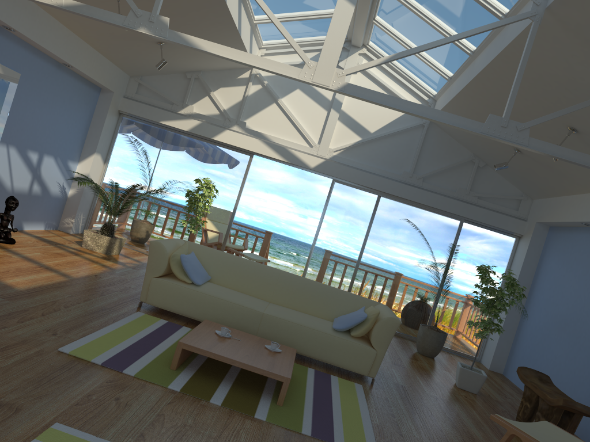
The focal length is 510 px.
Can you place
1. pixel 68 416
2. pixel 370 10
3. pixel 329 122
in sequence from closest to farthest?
pixel 68 416, pixel 370 10, pixel 329 122

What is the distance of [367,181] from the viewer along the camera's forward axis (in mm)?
7666

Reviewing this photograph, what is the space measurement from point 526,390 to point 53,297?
439 cm

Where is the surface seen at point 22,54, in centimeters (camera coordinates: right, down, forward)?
(-302, -184, 565)

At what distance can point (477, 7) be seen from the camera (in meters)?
4.91

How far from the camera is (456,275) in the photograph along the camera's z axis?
303 inches

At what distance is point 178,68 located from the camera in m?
7.69

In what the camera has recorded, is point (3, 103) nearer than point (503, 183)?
Yes

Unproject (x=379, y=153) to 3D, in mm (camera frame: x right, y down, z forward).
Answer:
(1290, -1028, 7757)

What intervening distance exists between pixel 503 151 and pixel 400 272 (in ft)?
7.43

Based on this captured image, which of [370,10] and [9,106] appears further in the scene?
[370,10]

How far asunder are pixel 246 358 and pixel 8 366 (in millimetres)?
1449

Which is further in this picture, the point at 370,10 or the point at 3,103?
the point at 370,10

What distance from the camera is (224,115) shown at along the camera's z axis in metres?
7.89

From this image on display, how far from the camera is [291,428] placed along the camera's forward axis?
3123 mm

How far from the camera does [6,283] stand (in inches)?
167

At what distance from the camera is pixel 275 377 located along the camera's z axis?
342cm

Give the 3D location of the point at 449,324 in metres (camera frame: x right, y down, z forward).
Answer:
(2.33, 1.56, 7.71)

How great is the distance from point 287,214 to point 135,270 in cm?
819

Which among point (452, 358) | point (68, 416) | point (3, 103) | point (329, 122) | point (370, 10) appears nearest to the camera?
point (68, 416)

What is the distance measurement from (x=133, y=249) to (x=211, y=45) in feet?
15.9

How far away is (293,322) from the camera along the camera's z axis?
4.65 metres

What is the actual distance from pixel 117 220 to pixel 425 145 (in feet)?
16.0
